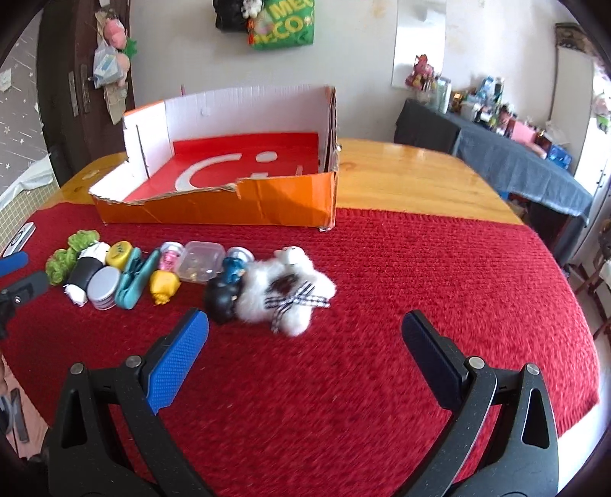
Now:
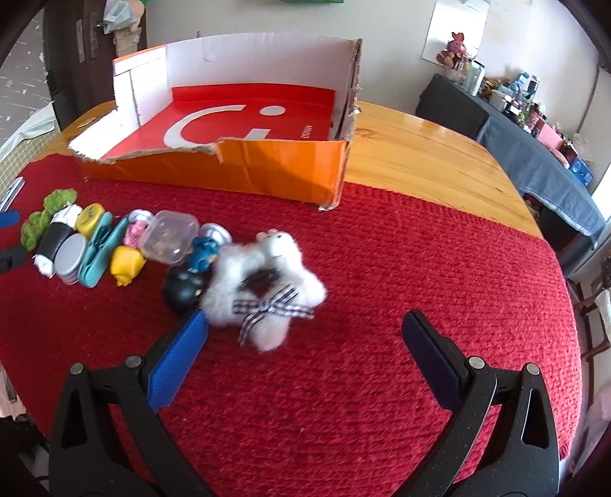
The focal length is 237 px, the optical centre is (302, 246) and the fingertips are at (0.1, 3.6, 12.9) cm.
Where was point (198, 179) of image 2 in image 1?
[217, 216]
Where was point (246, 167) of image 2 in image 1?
[259, 201]
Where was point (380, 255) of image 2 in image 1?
[374, 258]
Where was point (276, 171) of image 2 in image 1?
[284, 202]
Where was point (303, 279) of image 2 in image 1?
[317, 277]
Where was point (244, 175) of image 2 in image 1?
[257, 208]
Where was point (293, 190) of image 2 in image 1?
[298, 217]
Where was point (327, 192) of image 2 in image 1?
[324, 215]
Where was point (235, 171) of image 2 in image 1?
[250, 206]
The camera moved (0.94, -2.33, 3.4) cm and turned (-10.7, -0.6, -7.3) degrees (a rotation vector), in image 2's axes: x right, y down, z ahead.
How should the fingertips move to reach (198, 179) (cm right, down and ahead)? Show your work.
Match in image 1: (217, 216)
Lens distortion: too large to triangulate
Estimated depth ≈ 15.5 cm
Right of the camera ≈ -7.5 cm
Down from the camera ≈ -4.8 cm
From the fingertips = (right, down, depth) - fingertips = (-7.5, -4.8, 15.5) - (0.1, 3.6, 12.9) = (-7.6, -8.4, 2.6) cm
Between the fingers? no
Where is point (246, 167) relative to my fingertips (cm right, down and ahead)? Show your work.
Match in image 1: (259, 201)
Lens distortion: too large to triangulate
Estimated depth ≈ 13.6 cm
Right of the camera ≈ -3.4 cm
Down from the camera ≈ -4.8 cm
From the fingertips = (right, down, depth) - fingertips = (-3.4, -4.8, 13.6) - (0.1, 3.6, 12.9) = (-3.5, -8.4, 0.7) cm
Between the fingers? no
